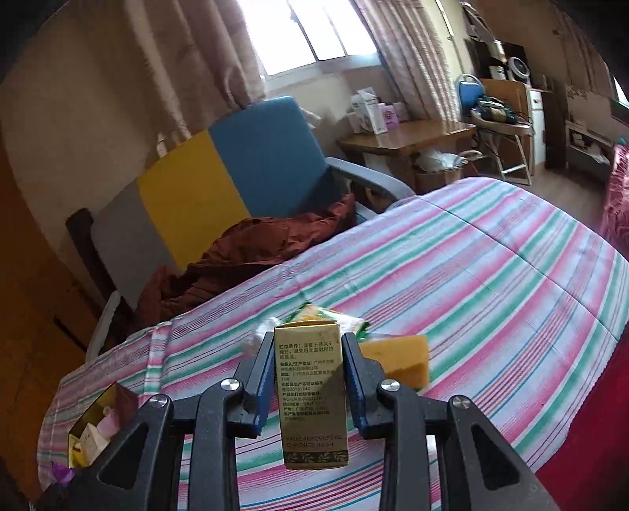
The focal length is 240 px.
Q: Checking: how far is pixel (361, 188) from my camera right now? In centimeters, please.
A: 129.2 cm
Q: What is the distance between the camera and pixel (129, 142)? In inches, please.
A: 32.3 in
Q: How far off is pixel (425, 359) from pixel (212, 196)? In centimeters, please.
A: 90.5 cm
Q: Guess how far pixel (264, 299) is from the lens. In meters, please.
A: 0.422 m
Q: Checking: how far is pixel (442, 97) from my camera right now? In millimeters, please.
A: 924 mm
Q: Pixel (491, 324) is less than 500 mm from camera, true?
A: yes
